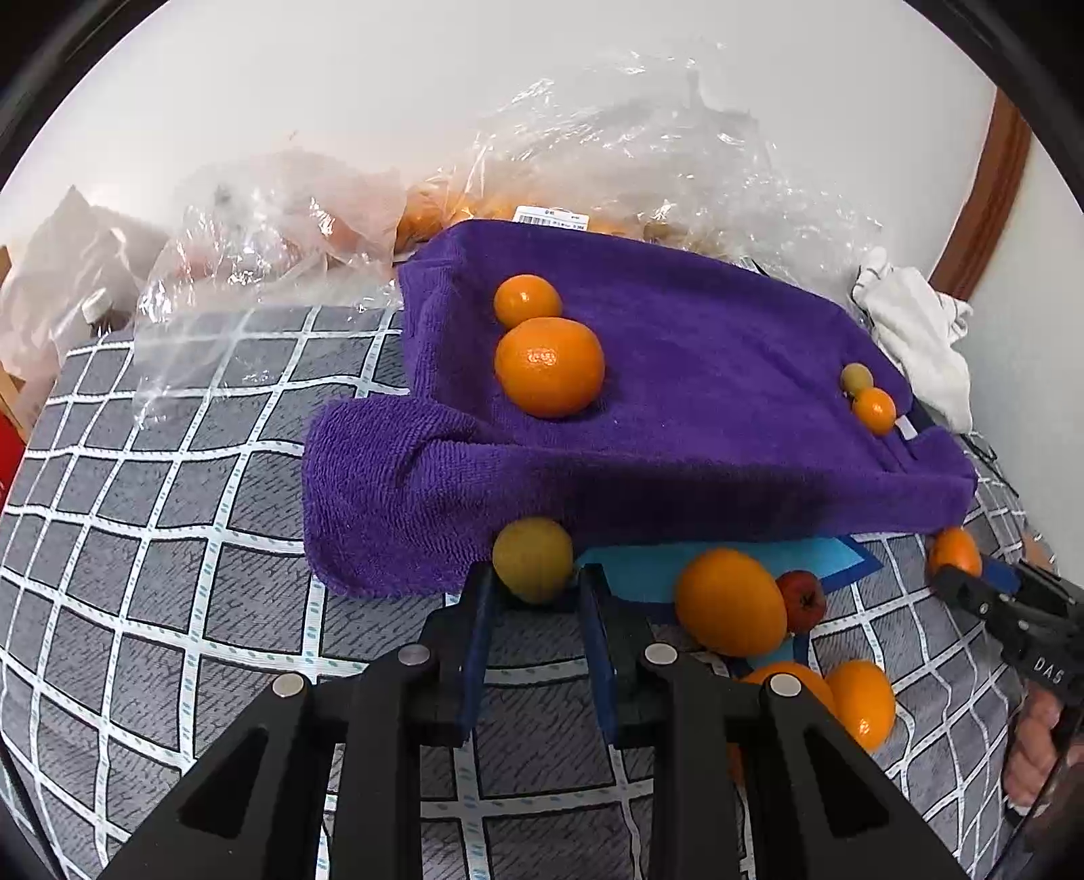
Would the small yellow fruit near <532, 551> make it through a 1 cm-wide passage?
No.
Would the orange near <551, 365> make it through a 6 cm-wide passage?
Yes.
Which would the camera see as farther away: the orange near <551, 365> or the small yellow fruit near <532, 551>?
orange
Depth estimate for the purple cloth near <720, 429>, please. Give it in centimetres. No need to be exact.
18
